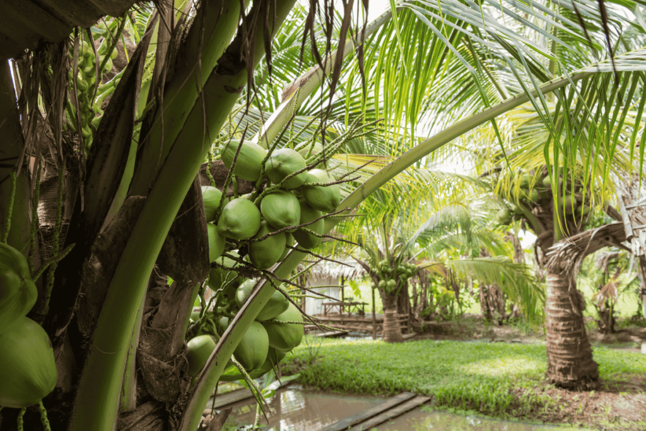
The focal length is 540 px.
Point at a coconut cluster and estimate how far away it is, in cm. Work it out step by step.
Pixel: (260, 248)
Edge pixels: (227, 380), (284, 149)
Size in the image = sqrt((284 - 227)^2 + (380 - 149)^2) = 238 px
Real size: about 92.0 cm
Distance from the camera = focal length * real size / size in the image = 540 * 92.0 / 238 = 208.7 cm
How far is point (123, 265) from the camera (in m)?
1.749
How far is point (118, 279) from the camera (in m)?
1.768
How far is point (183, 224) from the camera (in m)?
1.801
